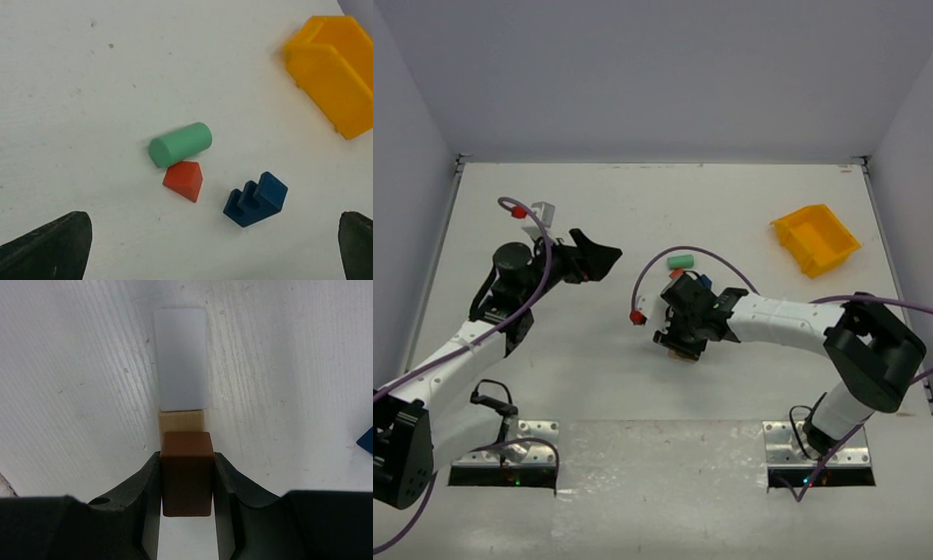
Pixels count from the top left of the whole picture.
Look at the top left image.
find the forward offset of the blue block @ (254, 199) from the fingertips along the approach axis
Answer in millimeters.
168 mm.
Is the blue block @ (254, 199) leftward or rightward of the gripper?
Right.
